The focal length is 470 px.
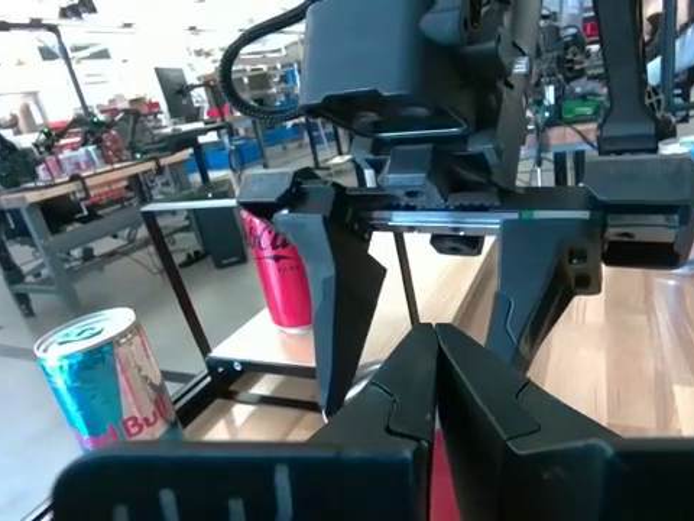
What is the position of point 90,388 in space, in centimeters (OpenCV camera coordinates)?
(-13.6, 6.9, 26.3)

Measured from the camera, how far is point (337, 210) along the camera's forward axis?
198 mm

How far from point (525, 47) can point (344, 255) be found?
0.116 m

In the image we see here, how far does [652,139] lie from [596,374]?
0.380 meters

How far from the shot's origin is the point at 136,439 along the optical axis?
276 millimetres

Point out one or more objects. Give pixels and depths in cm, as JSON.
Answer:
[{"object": "shelf", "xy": [291, 348], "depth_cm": 39.6}]

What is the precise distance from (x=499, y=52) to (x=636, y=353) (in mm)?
320

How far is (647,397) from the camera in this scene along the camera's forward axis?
1.022ft

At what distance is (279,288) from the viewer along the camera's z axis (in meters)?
0.406

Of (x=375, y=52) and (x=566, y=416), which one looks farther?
(x=375, y=52)

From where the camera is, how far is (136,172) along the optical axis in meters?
3.447

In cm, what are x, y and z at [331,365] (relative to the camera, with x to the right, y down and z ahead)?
(-0.5, 4.1, 18.4)

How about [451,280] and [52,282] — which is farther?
[52,282]

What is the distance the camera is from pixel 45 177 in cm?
303.7

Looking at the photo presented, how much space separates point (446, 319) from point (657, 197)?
264 millimetres

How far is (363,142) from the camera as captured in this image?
0.621ft

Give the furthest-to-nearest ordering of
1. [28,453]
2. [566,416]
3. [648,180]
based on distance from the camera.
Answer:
[28,453]
[648,180]
[566,416]

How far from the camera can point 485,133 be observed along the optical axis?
167 mm
